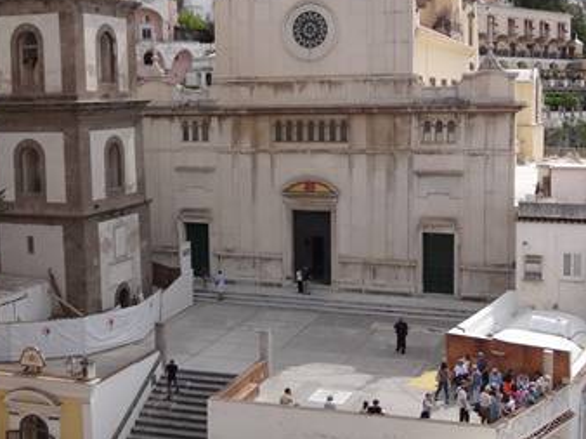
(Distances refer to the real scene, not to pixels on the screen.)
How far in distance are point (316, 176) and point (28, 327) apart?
1127cm

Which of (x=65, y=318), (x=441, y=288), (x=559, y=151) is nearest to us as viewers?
(x=65, y=318)

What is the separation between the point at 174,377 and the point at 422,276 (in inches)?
397

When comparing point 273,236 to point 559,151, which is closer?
point 273,236

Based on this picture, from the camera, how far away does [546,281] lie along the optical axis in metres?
26.2

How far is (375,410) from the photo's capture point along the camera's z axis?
19362mm

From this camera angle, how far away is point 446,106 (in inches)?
1135

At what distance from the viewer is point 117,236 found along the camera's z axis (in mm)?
27093

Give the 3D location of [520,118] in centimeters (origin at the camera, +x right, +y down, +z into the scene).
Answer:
(1119, -496, 4487)

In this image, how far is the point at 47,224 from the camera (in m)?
25.8

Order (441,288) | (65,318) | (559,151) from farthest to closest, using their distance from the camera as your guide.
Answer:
(559,151)
(441,288)
(65,318)

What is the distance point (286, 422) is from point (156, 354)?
5.36 meters

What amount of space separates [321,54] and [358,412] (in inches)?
574

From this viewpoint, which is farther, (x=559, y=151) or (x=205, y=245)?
(x=559, y=151)

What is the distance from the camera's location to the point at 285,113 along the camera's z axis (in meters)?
30.8

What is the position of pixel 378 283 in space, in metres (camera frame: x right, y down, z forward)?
(2.83, 2.11, 30.33)

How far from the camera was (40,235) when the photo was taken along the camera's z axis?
2597 cm

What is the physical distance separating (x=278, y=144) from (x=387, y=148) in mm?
3836

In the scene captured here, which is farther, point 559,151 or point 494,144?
point 559,151

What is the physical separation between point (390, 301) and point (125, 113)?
34.2ft

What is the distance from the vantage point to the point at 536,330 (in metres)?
24.1

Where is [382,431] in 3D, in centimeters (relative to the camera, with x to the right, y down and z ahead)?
(183, 434, 1903)

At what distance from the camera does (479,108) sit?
93.3ft
